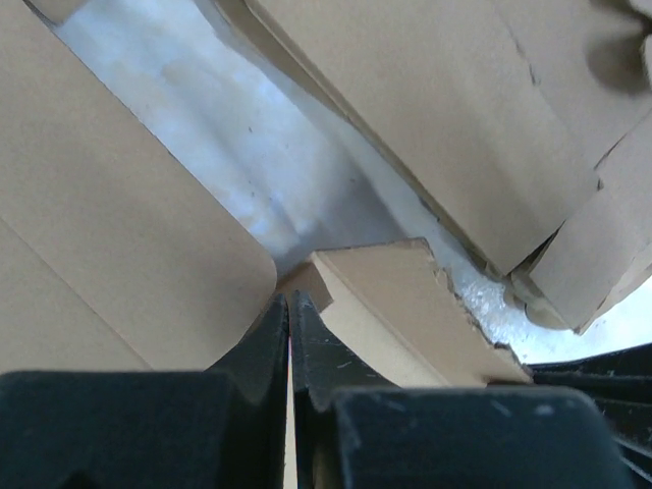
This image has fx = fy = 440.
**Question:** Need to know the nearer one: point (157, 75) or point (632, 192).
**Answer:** point (157, 75)

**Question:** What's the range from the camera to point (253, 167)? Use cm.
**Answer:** 19.5 cm

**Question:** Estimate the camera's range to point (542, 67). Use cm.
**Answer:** 19.1 cm

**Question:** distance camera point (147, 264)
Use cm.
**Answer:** 18.4 cm

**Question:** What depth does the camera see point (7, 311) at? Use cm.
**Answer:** 17.5 cm

